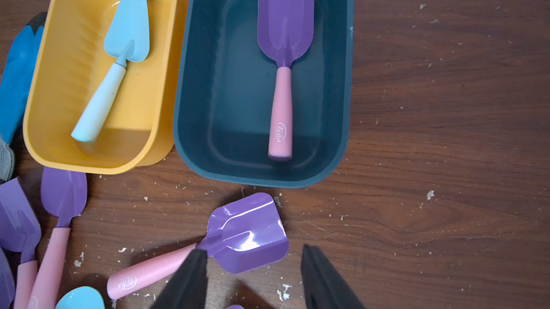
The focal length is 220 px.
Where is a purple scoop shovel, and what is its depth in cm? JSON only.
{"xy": [246, 234], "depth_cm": 24.0}
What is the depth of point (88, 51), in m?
0.306
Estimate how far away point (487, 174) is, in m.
0.232
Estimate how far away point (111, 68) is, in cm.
29.1
